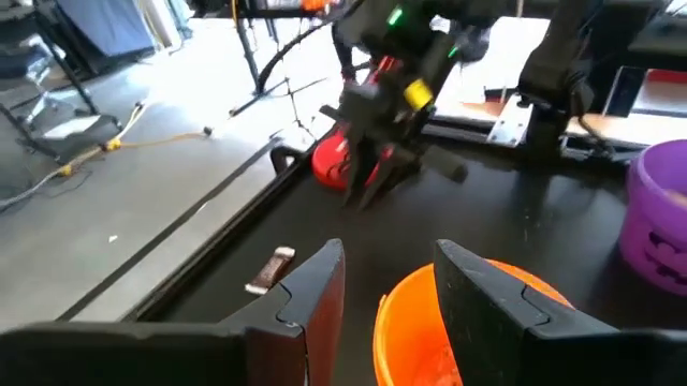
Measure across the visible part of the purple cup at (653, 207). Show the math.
Physical size ~ 14.8 cm
Opposite edges: (653, 146), (653, 283)
Size in the image = 283 - 146 = 137 px
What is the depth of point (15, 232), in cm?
205.9
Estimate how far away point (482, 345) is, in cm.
7.0
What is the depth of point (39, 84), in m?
3.180
